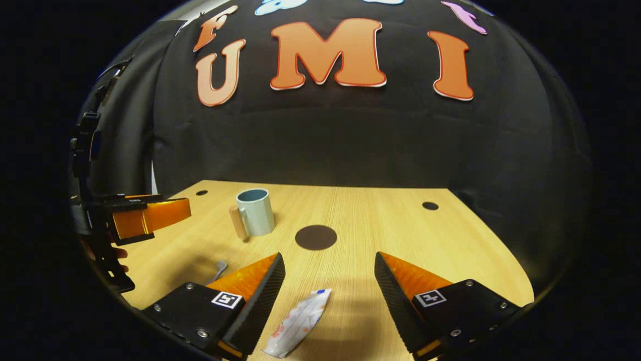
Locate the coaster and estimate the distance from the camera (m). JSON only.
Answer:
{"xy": [315, 237], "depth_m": 0.337}

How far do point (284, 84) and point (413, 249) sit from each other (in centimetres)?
59.0

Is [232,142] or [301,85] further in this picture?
[232,142]

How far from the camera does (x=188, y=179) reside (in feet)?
2.406

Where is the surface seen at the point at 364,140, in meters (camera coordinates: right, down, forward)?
(0.130, -0.136, 0.502)

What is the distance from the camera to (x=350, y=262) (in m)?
0.264

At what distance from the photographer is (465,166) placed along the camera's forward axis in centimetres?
46.0

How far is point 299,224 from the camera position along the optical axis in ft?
1.268

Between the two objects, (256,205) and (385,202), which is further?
(385,202)

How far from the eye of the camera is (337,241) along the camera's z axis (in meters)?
0.321

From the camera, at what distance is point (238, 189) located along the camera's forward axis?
60.0cm

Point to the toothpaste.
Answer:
(299, 323)

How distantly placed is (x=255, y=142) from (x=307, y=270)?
0.502m

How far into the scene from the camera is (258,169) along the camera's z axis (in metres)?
0.632

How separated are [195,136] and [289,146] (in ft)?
1.554

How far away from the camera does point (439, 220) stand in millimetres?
347

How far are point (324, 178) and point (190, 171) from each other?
0.696 m

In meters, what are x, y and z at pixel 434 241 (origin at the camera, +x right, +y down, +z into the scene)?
(0.227, 0.139, 0.283)

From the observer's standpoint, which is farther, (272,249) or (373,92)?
(373,92)
